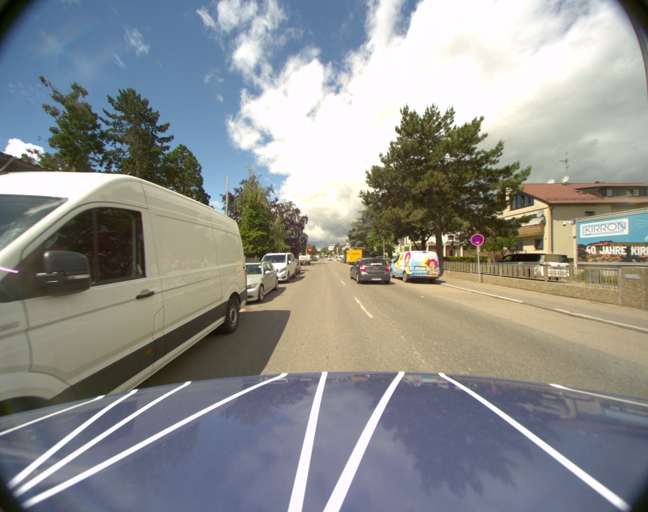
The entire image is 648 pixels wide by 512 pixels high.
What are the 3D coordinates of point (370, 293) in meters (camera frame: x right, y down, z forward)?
(1.93, 1.51, 9.75)

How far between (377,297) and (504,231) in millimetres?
11574

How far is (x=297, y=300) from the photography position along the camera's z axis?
8864 mm

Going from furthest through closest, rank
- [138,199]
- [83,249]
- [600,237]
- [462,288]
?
[600,237]
[462,288]
[138,199]
[83,249]

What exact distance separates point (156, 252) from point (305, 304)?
5.72 metres

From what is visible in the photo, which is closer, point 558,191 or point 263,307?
point 263,307

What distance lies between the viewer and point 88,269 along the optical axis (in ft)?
7.38

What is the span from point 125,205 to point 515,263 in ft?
71.9

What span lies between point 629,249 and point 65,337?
975 inches

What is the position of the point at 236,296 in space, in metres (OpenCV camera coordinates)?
(-1.98, 0.85, 5.08)

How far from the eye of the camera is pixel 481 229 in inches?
601

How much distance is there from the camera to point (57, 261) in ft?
5.55

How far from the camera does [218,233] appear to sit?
4.55m

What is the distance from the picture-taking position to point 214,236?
4.23 m

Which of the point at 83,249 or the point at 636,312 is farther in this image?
the point at 636,312

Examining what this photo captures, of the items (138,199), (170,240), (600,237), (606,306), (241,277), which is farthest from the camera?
(600,237)

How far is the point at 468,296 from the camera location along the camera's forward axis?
9.48 meters

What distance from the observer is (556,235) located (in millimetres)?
23011

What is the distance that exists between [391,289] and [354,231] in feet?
132

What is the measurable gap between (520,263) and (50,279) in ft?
72.7

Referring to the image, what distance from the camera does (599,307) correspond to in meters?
6.93

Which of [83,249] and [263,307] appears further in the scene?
[263,307]

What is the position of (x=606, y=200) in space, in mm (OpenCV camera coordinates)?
(28664, -5907, 23203)
